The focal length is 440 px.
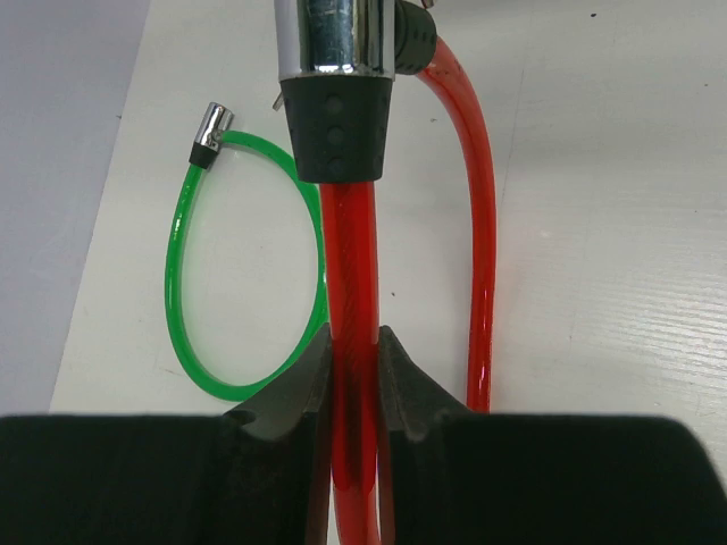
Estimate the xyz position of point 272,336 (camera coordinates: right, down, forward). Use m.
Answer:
(-0.072, 0.044, 0.334)

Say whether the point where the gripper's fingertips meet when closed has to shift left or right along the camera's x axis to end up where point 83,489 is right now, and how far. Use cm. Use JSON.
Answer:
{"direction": "left", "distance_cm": 1.6}

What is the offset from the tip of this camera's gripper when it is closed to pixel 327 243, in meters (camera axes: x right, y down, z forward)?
(-0.005, -0.027, -0.046)

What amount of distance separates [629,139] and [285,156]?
232 mm

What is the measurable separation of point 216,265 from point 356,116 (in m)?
0.320

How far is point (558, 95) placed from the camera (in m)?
0.255

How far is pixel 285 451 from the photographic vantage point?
0.048 metres

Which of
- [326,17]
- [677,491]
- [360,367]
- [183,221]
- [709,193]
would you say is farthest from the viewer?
[183,221]

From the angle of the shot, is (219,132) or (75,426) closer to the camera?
(75,426)

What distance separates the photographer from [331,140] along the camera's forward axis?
89 millimetres

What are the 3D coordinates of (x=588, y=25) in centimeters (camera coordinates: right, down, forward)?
(12.9, -14.7, 25.3)

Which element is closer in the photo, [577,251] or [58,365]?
[577,251]

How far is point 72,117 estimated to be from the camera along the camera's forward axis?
469mm

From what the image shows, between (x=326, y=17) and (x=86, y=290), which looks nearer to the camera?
(x=326, y=17)

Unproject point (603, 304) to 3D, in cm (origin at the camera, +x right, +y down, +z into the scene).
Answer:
(12.1, 1.3, 22.5)

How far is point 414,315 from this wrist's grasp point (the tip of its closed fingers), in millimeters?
133

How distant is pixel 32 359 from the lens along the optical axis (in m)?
0.461

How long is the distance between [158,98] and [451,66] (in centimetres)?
44.0

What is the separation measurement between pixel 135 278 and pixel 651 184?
1.435 feet

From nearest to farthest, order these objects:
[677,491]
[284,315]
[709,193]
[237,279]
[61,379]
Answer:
1. [677,491]
2. [709,193]
3. [284,315]
4. [237,279]
5. [61,379]

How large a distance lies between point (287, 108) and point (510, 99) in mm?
219

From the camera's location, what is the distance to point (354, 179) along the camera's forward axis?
0.306 ft

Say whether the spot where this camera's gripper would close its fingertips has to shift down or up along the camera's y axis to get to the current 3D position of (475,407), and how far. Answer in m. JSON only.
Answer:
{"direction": "down", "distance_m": 0.053}

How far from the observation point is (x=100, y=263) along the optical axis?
0.477m

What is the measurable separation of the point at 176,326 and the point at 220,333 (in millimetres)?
49

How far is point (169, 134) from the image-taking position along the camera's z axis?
17.83 inches

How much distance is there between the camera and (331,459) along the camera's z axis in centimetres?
11.1
